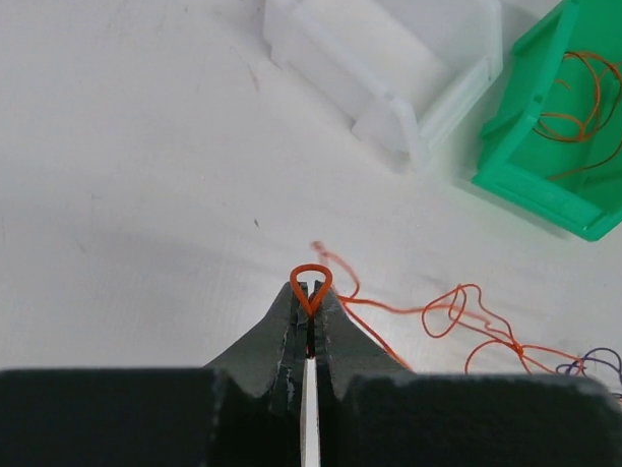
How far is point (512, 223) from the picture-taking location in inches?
15.21

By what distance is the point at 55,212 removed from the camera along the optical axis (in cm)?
33.2

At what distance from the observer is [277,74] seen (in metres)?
0.371

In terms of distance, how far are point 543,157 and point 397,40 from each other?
0.169 m

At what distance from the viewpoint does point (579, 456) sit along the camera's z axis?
29 mm

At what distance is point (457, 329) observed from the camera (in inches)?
14.43

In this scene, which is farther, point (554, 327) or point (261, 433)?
point (554, 327)

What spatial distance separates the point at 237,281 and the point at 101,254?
0.339 feet

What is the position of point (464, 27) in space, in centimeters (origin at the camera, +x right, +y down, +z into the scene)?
(12.2, -16.2, 34.6)

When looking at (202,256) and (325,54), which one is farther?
(202,256)

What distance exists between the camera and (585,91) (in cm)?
41.0

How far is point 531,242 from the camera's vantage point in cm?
38.7

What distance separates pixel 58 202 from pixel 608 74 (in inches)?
19.26

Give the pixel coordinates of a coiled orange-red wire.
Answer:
(581, 131)

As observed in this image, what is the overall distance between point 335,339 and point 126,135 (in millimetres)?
311

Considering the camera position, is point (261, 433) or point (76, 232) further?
point (76, 232)

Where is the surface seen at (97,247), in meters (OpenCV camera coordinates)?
(-0.161, 0.011, 0.333)

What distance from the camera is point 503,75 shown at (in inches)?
15.79
